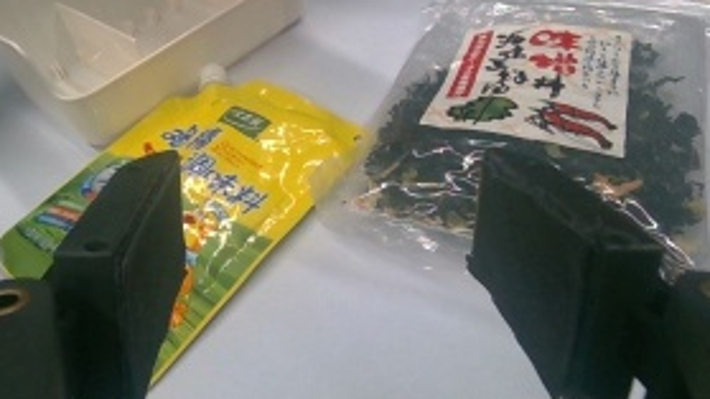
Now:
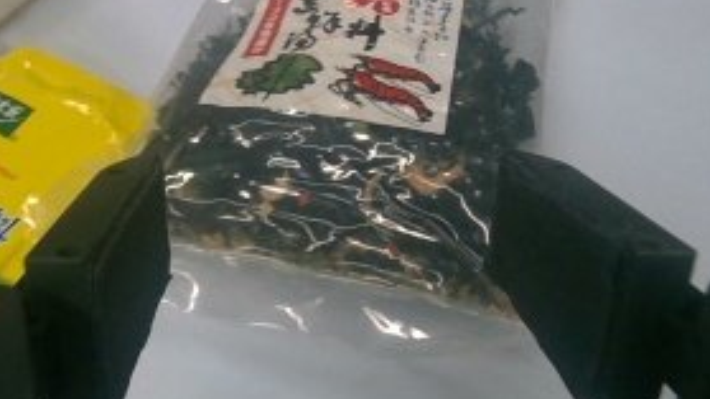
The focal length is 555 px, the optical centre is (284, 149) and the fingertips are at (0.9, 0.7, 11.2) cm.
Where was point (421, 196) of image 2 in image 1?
[608, 199]
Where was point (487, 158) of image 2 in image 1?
[662, 177]
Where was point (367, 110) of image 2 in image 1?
[558, 137]
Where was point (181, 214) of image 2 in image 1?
[413, 201]
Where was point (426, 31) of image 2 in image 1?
[599, 88]
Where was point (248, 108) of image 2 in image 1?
[460, 129]
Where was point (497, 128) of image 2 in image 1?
[667, 159]
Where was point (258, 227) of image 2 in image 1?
[471, 213]
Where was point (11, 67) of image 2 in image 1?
[248, 92]
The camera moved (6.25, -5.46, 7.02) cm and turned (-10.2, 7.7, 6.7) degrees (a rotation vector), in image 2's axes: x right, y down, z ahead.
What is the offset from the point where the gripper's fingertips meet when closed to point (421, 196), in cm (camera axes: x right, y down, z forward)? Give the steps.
Same point in image 1: (608, 199)
Lens distortion: small
With the camera's turn undone = (608, 199) rotated by (10.2, -7.7, -6.7) degrees = (514, 68)
Shift in y = 68 - 196 = -128 px
Pixels from centre = 68 - 149 = -81 px
Depth = (focal length · move down - pixels from centre · move ahead) / shift = (555 · (-5.46) - (-81) · 7.02) / (-128) = (-3030.3 - (-568.62)) / (-128) = -2461.68 / (-128) = 19.2 cm
Right of the camera = (x - centre x) · depth / focal length = (421 - 284) · 19.2 / 555 = 4.7 cm
Down from the camera = (y - centre y) · depth / focal length = (196 - 149) · 19.2 / 555 = 1.6 cm
Offset = (right, down, depth) - fingertips = (4.7, 1.6, 19.2) - (0.9, 0.7, 11.2) = (3.8, 0.9, 8.0) cm
Would closing now pinch that exact spot? no
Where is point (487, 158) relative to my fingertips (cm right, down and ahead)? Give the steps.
Same point in image 1: (662, 177)
Lens distortion: small
With the camera's turn undone = (662, 177) rotated by (10.2, -7.7, -6.7) degrees = (561, 42)
Shift in y = 42 - 158 = -116 px
Pixels from centre = 42 - 149 = -107 px
Depth = (focal length · move down - pixels from centre · move ahead) / shift = (555 · (-5.46) - (-107) · 7.02) / (-116) = (-3030.3 - (-751.14)) / (-116) = -2279.16 / (-116) = 19.6 cm
Right of the camera = (x - centre x) · depth / focal length = (487 - 284) · 19.6 / 555 = 7.2 cm
Down from the camera = (y - centre y) · depth / focal length = (158 - 149) · 19.6 / 555 = 0.3 cm
Offset = (right, down, depth) - fingertips = (7.2, 0.3, 19.6) - (0.9, 0.7, 11.2) = (6.3, -0.4, 8.4) cm
Would closing now pinch that exact spot? no
